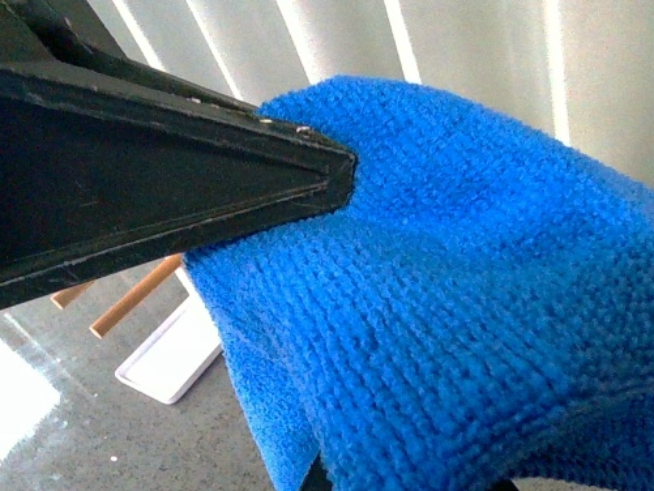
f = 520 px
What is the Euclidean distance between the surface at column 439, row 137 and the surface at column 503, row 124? It's about 1.3 centimeters.
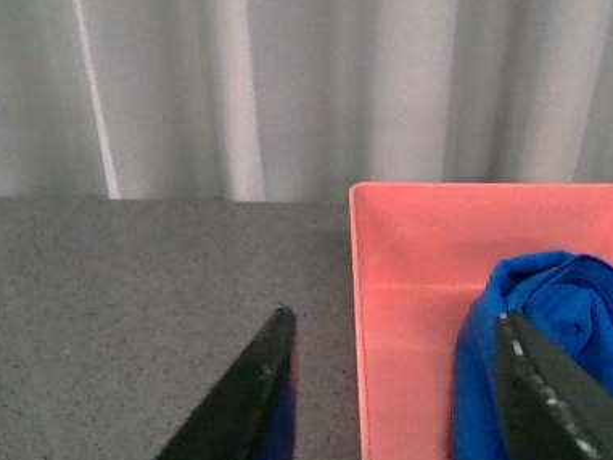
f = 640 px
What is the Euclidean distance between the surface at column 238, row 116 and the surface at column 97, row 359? It's about 28.1 centimeters.
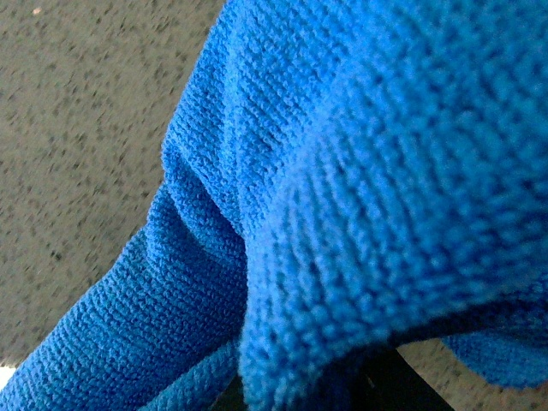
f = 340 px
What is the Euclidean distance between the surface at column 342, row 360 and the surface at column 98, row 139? It's about 12.2 centimeters.
